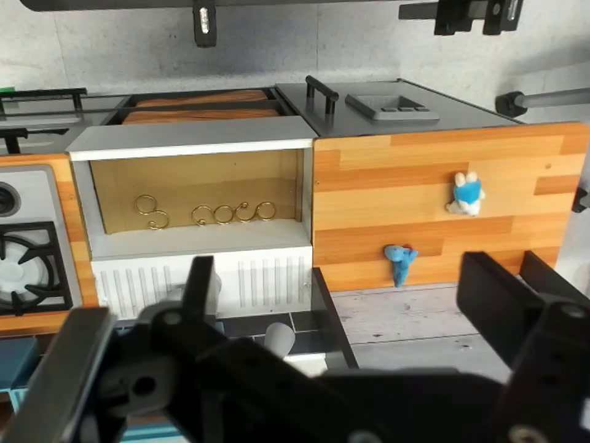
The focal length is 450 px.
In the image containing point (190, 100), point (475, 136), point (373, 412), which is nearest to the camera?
point (373, 412)

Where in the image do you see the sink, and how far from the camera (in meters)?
(204, 179), 0.731 meters

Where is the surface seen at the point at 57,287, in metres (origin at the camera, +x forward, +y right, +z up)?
(0.619, -0.337, -0.093)

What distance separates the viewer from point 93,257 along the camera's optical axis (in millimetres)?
650

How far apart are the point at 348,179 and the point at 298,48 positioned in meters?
0.585

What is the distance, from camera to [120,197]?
27.99 inches

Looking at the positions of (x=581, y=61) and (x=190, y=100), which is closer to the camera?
(x=190, y=100)

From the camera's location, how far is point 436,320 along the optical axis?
725mm

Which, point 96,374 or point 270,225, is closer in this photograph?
point 96,374

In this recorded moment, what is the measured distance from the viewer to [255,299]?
0.707 metres

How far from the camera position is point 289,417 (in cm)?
7.3

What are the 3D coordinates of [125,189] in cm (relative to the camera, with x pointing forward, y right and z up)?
(70.8, -27.2, 5.1)

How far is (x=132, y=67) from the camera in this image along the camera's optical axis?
1066 millimetres

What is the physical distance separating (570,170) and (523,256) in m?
0.152

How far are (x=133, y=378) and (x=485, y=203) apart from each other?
703 mm

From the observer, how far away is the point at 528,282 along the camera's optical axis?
2.513ft

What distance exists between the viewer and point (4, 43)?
989 mm

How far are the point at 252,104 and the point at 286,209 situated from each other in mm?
257
